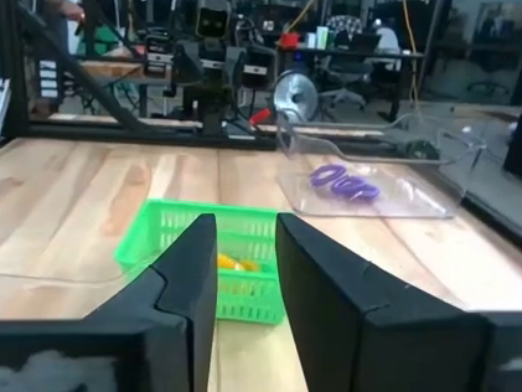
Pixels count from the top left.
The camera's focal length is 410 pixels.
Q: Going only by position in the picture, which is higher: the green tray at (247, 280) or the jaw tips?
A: In the picture, the jaw tips appear higher than the green tray at (247, 280).
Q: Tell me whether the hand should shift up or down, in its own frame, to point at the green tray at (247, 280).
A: Go down.
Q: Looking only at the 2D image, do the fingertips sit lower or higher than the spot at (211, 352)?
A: In the 2D image, the fingertips appear higher than the spot at (211, 352).
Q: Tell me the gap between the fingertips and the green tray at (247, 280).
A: Around 20.9 centimetres, I'd say.
